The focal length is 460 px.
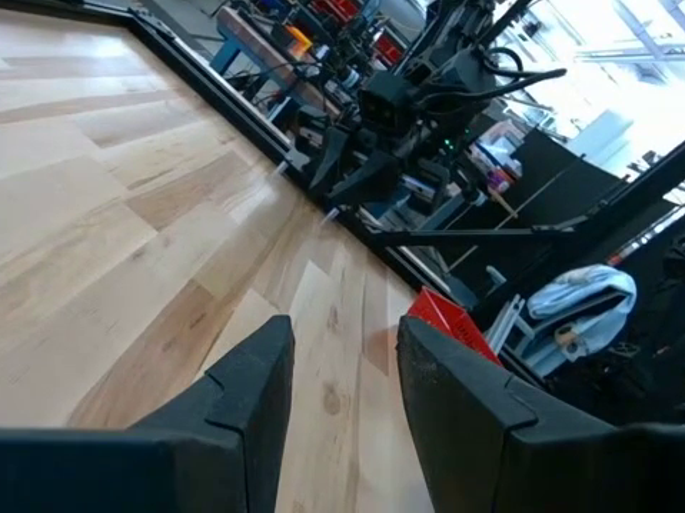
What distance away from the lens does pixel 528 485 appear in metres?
0.056

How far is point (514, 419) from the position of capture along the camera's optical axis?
0.062m

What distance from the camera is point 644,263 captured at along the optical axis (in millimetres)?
2381

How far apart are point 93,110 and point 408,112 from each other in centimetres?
30.8

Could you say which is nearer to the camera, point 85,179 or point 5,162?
point 5,162

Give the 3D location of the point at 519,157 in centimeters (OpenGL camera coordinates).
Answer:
(148.7, 83.3, -403.1)

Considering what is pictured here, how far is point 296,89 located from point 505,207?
240.5 centimetres

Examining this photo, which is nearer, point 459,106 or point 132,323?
point 132,323

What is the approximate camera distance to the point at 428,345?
3.46 inches

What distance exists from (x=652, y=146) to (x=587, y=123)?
2.005 ft

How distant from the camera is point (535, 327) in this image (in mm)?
2268

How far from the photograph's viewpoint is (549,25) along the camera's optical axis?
500.1 cm

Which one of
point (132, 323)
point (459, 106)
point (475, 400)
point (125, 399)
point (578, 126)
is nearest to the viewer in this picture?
point (475, 400)

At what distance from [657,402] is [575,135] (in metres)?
4.466

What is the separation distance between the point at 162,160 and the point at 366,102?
0.217 meters

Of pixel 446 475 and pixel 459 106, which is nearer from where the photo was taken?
pixel 446 475

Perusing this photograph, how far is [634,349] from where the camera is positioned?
817mm

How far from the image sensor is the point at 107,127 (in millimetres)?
425

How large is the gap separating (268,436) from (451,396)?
3.0 centimetres

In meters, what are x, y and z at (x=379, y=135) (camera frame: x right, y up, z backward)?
(0.038, 0.128, -0.494)

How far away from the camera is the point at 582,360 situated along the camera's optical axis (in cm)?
88.8

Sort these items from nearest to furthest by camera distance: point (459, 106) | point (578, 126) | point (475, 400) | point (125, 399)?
point (475, 400)
point (125, 399)
point (459, 106)
point (578, 126)

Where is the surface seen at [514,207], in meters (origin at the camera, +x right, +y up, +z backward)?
(1.342, 0.383, -3.759)
